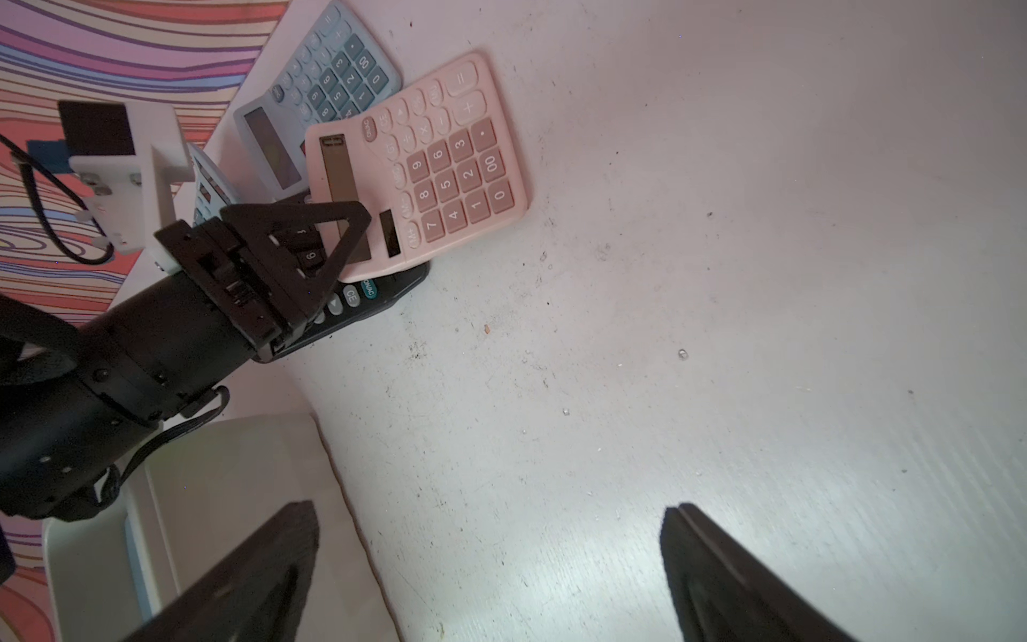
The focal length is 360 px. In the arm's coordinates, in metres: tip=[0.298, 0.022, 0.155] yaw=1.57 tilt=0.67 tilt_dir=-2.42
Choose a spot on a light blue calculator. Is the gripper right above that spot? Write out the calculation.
Light blue calculator: pixel (340, 76)
Spot straight below the gripper: (607, 412)
Offset right in the image ≈ -0.222 m
Offset up in the image ≈ 0.254 m
Image right, in the arm's axes = (cos(yaw), sin(yaw)) = (cos(1.57), sin(1.57)) = (0.001, 1.000)
Image up, in the arm's axes = (-sin(yaw), cos(yaw)) = (-1.000, 0.001)
Move = offset right × image right + offset up × image up = -0.222 × (0.001, 1.000) + 0.254 × (-1.000, 0.001) = (-0.254, -0.222) m
Goal = tip + move = (0.298, 0.022) + (-0.254, -0.222) = (0.044, -0.200) m
Length of the move = √((-0.254)² + (-0.222)²) = 0.337 m
Lined up (within 0.02 m)? 0.337 ≥ 0.02, so no
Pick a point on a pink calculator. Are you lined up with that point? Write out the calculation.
Pink calculator: pixel (422, 159)
Spot straight below the gripper: (607, 412)
Offset right in the image ≈ -0.128 m
Offset up in the image ≈ 0.166 m
Image right, in the arm's axes = (cos(yaw), sin(yaw)) = (cos(1.57), sin(1.57)) = (0.001, 1.000)
Image up, in the arm's axes = (-sin(yaw), cos(yaw)) = (-1.000, 0.001)
Move = offset right × image right + offset up × image up = -0.128 × (0.001, 1.000) + 0.166 × (-1.000, 0.001) = (-0.166, -0.128) m
Goal = tip + move = (0.298, 0.022) + (-0.166, -0.128) = (0.132, -0.106) m
Length of the move = √((-0.166)² + (-0.128)²) = 0.210 m
Lined up (within 0.02 m)? 0.210 ≥ 0.02, so no
